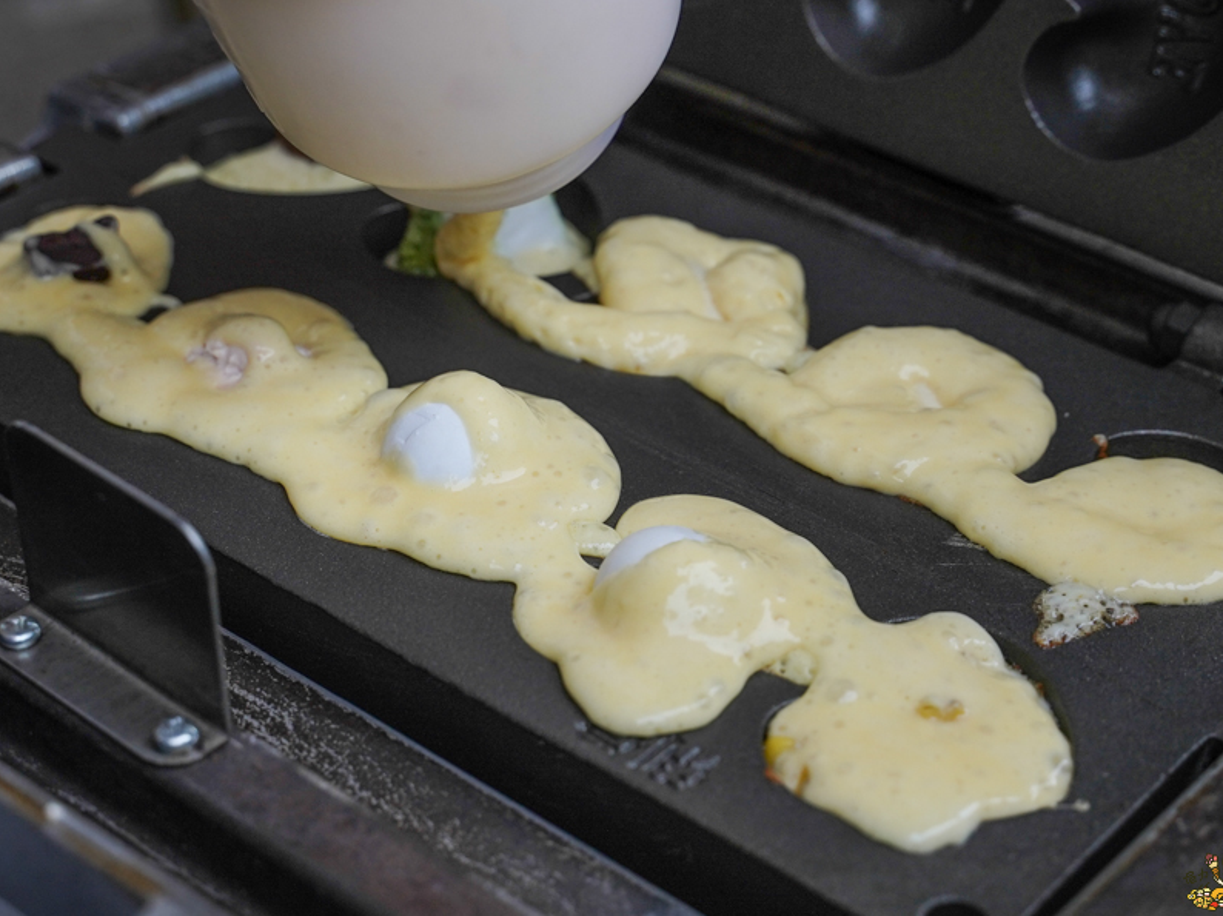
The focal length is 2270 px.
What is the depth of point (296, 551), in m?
0.409
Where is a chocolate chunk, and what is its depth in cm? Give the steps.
Position in the image: (68, 253)
Edges: (26, 256), (99, 251)
Apparent size = sqrt((99 - 26)**2 + (256 - 251)**2) = 73 px
Actual size ~ 1.5 cm
Distance from the camera = focal length * actual size / apparent size = 2270 * 1.5 / 73 = 46.6 cm
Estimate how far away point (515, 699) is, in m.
0.382
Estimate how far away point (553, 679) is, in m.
0.385
